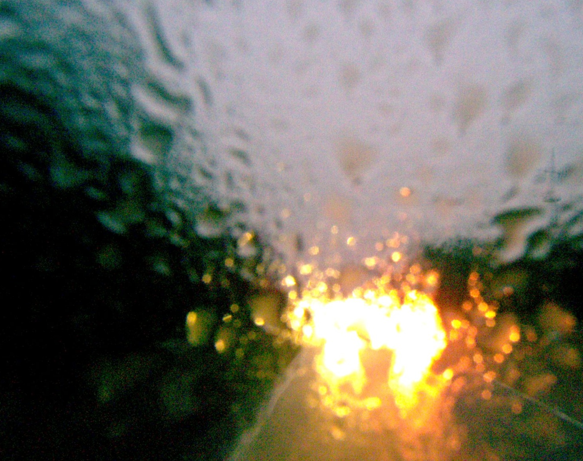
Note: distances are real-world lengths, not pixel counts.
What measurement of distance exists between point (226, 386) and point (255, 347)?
764 centimetres

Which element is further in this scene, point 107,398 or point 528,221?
point 528,221

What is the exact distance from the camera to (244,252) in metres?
28.4

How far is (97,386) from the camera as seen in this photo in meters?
8.84

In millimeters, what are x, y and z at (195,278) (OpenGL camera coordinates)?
(-4152, -2129, -17525)

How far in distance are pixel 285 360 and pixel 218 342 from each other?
22.5ft

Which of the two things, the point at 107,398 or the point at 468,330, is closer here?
the point at 107,398

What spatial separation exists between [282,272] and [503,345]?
2924 centimetres

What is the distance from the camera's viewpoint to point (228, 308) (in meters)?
22.0

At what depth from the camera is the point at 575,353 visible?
28.8ft

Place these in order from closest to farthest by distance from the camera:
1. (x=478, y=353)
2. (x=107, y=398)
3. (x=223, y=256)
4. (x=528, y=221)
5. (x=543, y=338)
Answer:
(x=107, y=398), (x=478, y=353), (x=543, y=338), (x=223, y=256), (x=528, y=221)

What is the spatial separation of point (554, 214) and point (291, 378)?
32170 mm

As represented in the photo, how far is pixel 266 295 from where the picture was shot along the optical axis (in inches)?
1316

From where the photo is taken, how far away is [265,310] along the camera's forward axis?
3390 centimetres

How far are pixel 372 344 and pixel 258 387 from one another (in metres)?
5.97

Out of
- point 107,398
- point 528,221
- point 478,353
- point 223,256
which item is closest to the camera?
point 107,398

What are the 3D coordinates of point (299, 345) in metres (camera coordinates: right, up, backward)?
(0.27, -4.80, -15.85)

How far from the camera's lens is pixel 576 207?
31456 millimetres

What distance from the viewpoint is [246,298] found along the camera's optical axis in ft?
92.9

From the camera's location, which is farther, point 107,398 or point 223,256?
point 223,256

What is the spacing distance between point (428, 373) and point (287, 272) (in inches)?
1516

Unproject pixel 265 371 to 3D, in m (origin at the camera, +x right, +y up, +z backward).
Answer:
(-0.72, -3.63, -9.79)

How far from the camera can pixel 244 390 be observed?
296 inches
